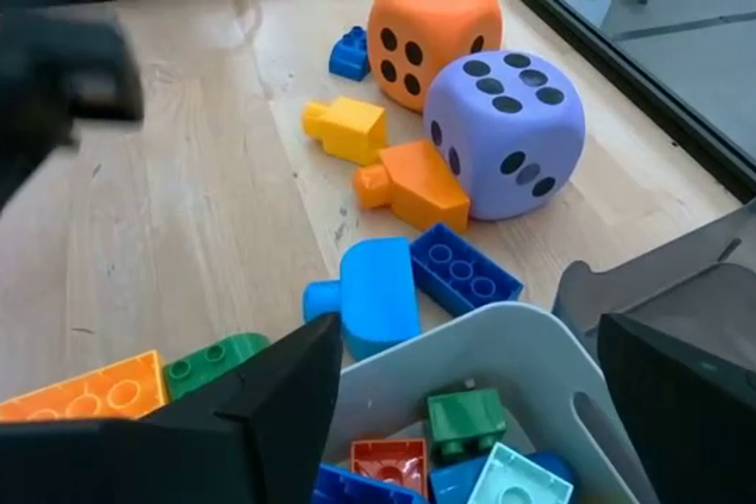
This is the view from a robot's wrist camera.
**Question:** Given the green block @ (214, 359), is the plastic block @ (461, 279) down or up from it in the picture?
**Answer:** Up.

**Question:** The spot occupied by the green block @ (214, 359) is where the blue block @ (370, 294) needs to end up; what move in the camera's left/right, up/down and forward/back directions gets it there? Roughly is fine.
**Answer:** Left 72 mm; down 30 mm; back 13 mm.

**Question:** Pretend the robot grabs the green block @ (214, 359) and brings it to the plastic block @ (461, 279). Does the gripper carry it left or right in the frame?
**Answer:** Right.

